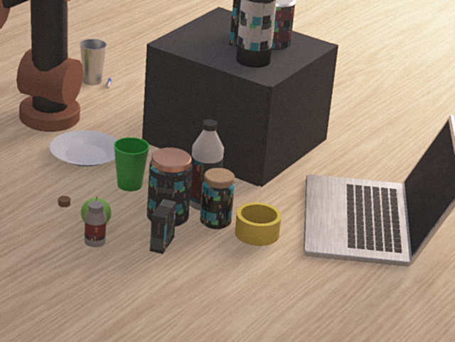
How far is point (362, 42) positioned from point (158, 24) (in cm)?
56.7

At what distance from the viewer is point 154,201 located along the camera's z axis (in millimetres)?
2679

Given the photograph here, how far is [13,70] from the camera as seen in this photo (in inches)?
129.75

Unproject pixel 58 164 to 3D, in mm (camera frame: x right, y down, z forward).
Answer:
(-374, -15, 2900)

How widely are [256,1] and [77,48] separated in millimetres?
819

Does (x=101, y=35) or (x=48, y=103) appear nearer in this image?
(x=48, y=103)

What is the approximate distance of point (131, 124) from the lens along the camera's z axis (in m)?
3.092

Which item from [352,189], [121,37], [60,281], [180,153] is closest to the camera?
[60,281]

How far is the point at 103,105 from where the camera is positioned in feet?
10.385

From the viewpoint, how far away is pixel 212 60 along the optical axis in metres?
2.854

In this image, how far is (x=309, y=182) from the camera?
2.890 meters

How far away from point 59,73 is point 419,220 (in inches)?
34.88

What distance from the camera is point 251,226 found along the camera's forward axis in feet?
8.695

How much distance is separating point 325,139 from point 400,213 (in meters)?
0.362

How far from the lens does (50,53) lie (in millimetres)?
2957

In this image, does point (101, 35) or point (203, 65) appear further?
point (101, 35)

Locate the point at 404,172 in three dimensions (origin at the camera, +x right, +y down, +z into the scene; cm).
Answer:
(40.4, 0.2, 299.1)
